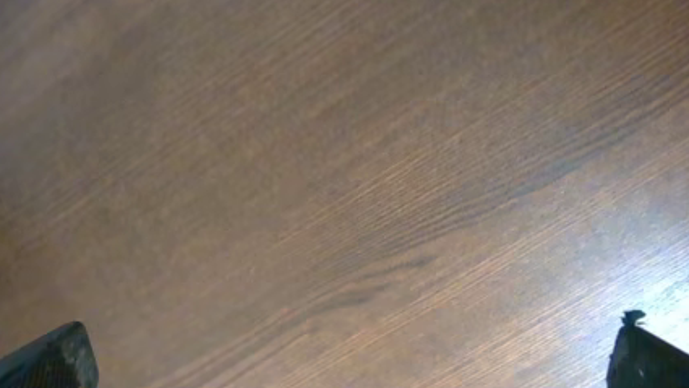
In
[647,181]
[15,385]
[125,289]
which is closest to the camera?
[15,385]

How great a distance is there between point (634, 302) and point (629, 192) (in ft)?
0.24

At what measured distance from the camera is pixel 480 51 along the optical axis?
367 mm

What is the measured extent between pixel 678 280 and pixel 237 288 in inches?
12.15

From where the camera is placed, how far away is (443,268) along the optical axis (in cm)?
37.6

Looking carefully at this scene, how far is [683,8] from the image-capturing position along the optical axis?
346 millimetres

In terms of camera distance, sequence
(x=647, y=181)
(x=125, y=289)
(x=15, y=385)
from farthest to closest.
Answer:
(x=125, y=289), (x=647, y=181), (x=15, y=385)

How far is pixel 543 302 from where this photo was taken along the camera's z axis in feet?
1.20

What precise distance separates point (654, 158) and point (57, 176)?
44.4 cm

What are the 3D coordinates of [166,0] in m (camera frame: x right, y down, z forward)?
(-0.139, -0.150, 0.401)

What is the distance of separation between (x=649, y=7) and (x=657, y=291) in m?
0.19

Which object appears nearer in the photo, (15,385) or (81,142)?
(15,385)

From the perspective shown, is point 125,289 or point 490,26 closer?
point 490,26

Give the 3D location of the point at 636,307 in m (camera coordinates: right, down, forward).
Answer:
(0.198, 0.077, 0.358)

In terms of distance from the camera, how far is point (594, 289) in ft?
1.19

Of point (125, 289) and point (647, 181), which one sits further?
point (125, 289)

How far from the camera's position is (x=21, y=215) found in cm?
42.5

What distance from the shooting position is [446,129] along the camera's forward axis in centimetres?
37.3

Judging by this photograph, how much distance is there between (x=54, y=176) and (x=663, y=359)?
0.44m

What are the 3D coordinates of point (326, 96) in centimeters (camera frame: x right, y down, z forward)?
(-1.3, -7.2, 38.5)

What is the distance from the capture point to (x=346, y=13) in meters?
0.38

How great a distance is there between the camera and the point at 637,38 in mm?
351

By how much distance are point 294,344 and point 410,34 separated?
0.24 m
